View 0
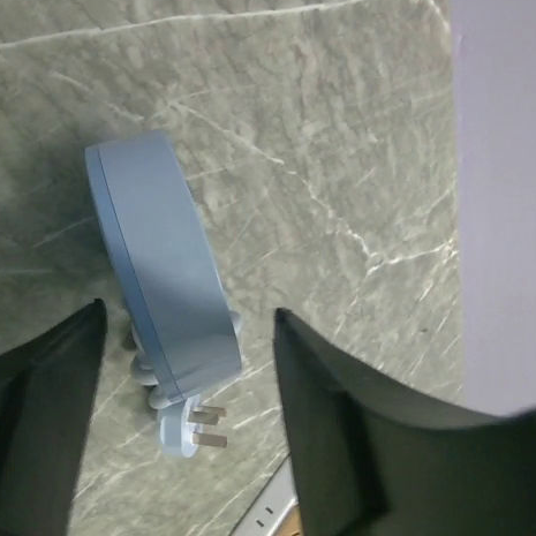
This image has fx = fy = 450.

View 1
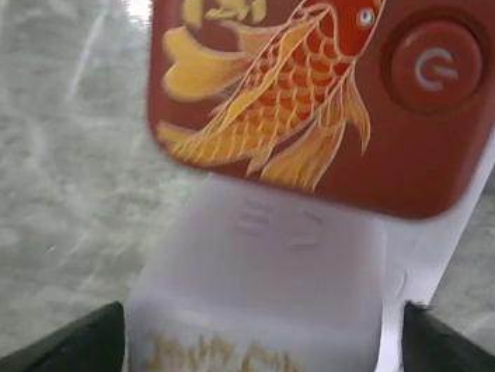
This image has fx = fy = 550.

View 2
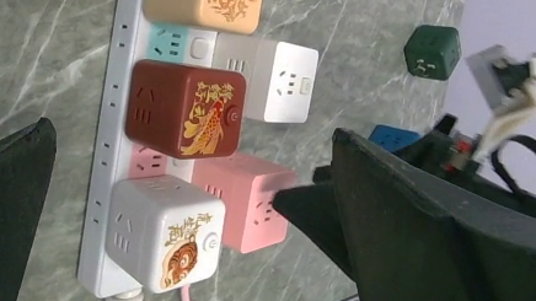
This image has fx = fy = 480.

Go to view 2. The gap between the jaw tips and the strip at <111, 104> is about 19.9 centimetres.
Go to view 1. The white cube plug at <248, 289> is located 3.1 centimetres from the end effector's fingertips.
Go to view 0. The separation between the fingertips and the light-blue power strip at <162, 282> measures 2.5 centimetres.
